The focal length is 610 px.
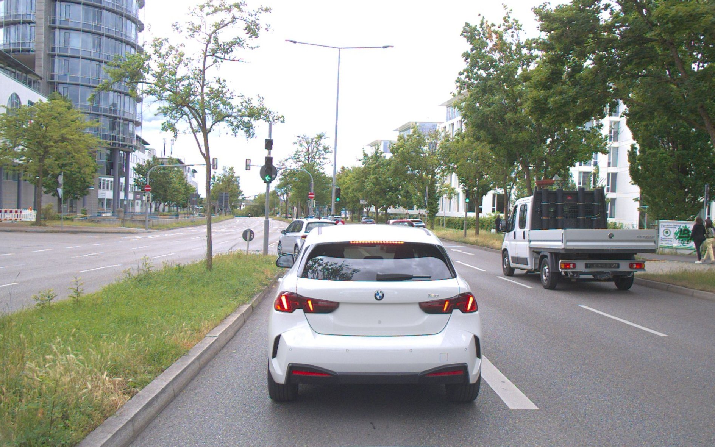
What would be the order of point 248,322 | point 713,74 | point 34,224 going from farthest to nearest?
1. point 34,224
2. point 713,74
3. point 248,322

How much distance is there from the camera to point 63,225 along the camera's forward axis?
52.6m

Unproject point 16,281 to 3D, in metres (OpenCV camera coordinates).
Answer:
(-8.23, 1.32, 14.84)

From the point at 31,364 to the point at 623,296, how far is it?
450 inches

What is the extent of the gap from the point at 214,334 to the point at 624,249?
889 cm

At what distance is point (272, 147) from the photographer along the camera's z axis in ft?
67.4

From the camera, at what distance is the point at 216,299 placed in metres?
9.69

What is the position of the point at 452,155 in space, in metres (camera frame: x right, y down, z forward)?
(5.82, -3.97, 37.27)

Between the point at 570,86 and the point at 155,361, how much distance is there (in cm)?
1558

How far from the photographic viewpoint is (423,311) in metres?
4.65

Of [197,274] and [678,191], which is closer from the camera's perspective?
[197,274]

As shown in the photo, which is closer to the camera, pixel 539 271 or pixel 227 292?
pixel 227 292

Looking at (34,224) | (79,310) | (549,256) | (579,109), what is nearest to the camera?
(79,310)

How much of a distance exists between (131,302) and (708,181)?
28391 mm

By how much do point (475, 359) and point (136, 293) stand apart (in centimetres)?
745

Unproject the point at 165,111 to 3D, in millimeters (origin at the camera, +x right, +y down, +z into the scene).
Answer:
(-4584, -2550, 14603)

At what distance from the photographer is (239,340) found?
786 centimetres

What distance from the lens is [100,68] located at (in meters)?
13.2

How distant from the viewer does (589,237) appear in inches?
492

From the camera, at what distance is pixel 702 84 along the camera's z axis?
16465 mm

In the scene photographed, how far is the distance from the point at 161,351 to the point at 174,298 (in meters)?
3.82

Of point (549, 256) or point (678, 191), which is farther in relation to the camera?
point (678, 191)

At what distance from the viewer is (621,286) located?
14947 millimetres
